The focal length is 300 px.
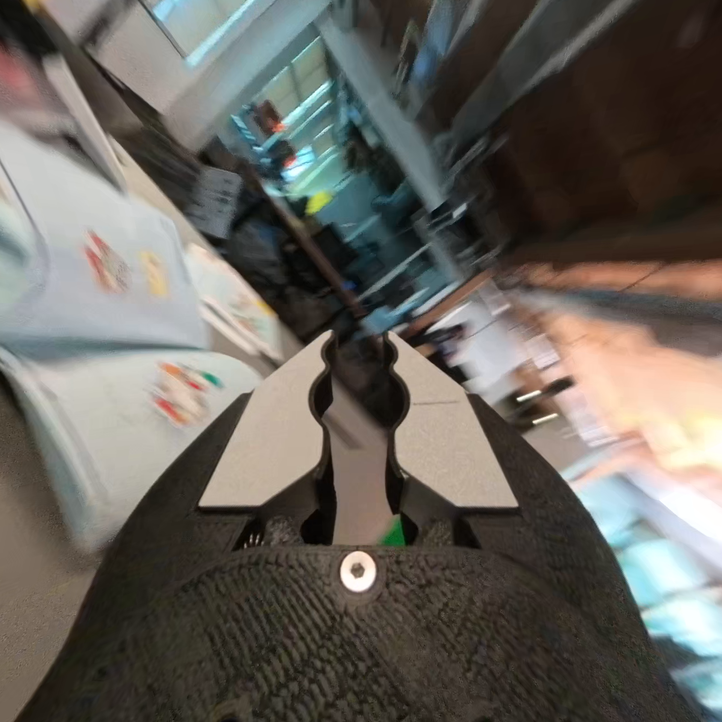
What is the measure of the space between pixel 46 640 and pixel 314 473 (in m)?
0.137

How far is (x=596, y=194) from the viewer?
121.96 inches

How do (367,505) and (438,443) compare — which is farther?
(367,505)

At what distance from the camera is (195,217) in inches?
83.40

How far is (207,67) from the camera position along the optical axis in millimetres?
3960

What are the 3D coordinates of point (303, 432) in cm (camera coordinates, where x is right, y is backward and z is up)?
(-1.5, -8.1, -1.9)

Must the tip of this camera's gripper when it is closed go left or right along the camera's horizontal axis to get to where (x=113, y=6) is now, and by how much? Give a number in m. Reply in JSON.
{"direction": "left", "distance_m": 0.410}

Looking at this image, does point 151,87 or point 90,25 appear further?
point 151,87

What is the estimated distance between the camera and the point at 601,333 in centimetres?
440.7

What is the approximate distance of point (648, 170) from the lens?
252.5cm

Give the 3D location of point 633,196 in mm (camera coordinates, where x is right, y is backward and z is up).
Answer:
(2468, -2740, 1485)

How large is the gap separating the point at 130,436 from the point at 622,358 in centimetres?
565.6

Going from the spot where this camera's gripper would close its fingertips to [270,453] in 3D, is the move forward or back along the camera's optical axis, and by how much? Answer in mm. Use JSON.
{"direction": "back", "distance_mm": 78}

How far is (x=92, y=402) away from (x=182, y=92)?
5690 millimetres

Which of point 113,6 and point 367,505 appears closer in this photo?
point 367,505

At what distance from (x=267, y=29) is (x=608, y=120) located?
4.201 meters

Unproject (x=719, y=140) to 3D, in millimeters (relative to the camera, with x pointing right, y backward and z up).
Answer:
(2451, -2073, 1507)

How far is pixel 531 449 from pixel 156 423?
0.210m

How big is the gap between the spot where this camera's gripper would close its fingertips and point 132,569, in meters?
0.119

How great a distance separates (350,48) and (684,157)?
4.133 meters

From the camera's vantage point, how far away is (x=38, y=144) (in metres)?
0.170

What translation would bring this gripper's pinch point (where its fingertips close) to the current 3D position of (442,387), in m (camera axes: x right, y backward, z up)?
(0.027, 0.056, -0.022)

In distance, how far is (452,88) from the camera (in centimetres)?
349.0

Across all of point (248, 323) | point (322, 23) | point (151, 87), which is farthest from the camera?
point (322, 23)

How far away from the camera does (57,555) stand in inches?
5.06

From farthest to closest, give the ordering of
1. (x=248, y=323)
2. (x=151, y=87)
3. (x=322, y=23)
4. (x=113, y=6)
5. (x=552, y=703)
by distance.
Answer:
(x=322, y=23) > (x=151, y=87) > (x=113, y=6) > (x=248, y=323) > (x=552, y=703)

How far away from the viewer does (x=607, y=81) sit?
2.333 meters
